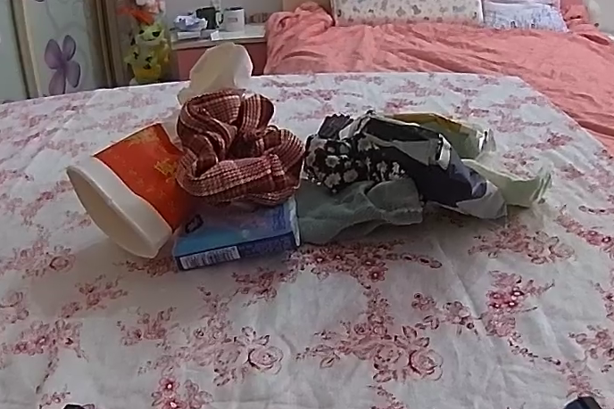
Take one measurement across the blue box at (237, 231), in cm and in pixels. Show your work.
Actual size: about 7.6 cm
Endpoints: (174, 241), (298, 223)
Size in the image = sqrt((298 - 174)^2 + (241 - 223)^2) = 125 px
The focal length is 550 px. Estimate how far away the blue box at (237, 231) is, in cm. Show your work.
Distance from the camera = focal length * actual size / size in the image = 550 * 7.6 / 125 = 33.4 cm
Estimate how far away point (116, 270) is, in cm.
32.4
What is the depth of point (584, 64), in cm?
182.0
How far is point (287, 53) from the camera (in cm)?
189.9
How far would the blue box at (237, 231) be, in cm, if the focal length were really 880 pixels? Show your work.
Distance from the camera = focal length * actual size / size in the image = 880 * 7.6 / 125 = 53.5 cm
